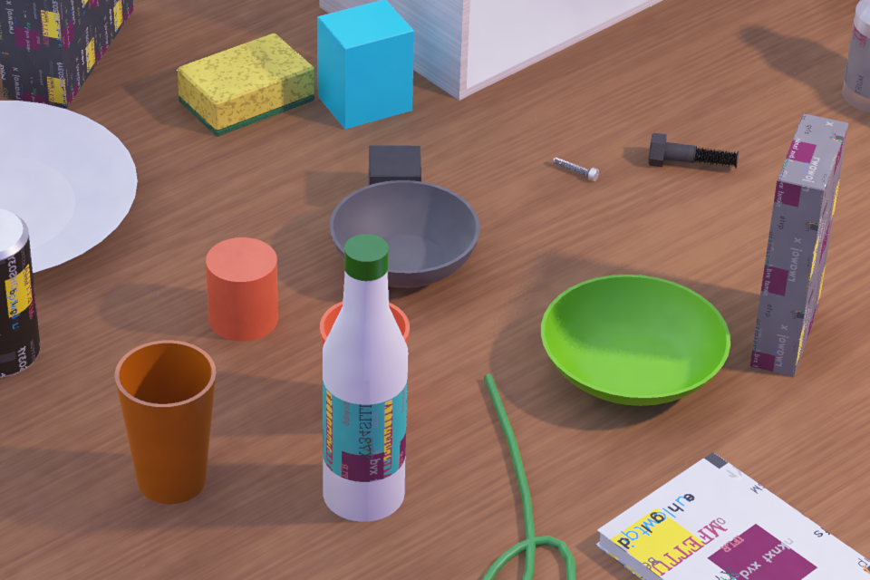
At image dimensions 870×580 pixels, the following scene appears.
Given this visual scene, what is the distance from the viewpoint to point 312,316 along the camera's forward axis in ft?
6.399

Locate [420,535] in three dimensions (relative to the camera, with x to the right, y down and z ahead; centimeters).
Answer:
(-1.0, 17.7, 176.5)

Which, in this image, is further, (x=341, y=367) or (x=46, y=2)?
(x=46, y=2)

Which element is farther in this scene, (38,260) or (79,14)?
(79,14)

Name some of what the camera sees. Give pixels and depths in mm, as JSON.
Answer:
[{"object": "bottle", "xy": [364, 391], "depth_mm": 1693}, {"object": "sponge", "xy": [246, 84], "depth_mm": 2133}]

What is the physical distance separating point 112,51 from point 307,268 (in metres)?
0.364

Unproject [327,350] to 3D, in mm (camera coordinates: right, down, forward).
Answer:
(-75, 42, 1698)

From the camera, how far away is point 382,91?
7.028 feet

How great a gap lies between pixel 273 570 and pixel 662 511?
11.22 inches

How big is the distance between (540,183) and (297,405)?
0.349 metres

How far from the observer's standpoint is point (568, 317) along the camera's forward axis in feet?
6.321

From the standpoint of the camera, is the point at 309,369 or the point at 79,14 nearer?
the point at 309,369

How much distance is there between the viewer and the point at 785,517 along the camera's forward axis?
1767 mm

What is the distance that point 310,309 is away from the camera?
1.957 m

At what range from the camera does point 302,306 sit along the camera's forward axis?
6.430 feet

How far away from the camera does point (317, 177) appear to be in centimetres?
209.4

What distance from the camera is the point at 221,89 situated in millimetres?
2127

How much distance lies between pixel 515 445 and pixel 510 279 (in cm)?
20.5
